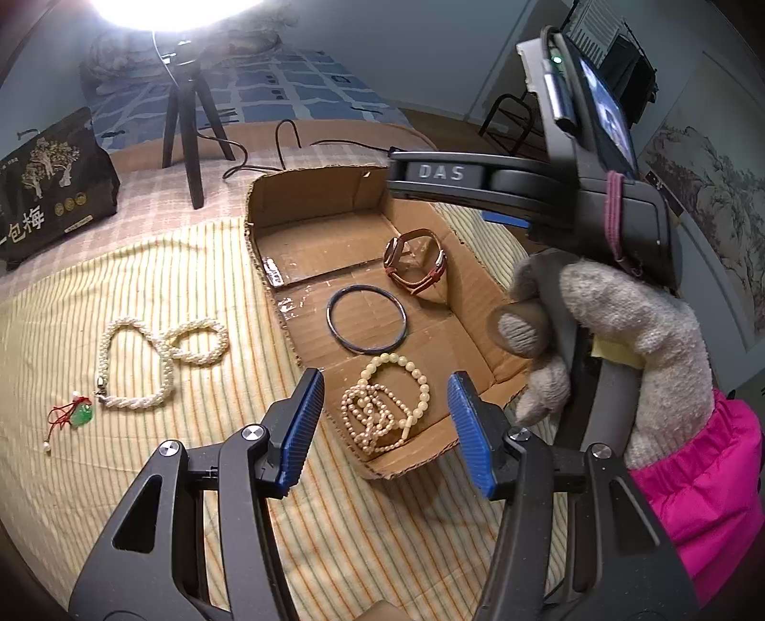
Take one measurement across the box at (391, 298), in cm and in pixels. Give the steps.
Actual span ≈ 18.0 cm
Opposite edges: (290, 344), (478, 260)
Span in the image = √((478 - 290)² + (344 - 260)²) = 206 px
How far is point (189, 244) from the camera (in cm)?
24.4
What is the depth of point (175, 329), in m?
0.198
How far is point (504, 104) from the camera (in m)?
1.585
